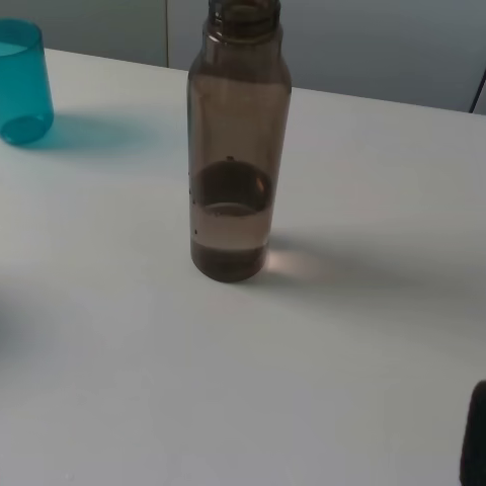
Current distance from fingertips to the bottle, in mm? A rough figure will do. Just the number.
269
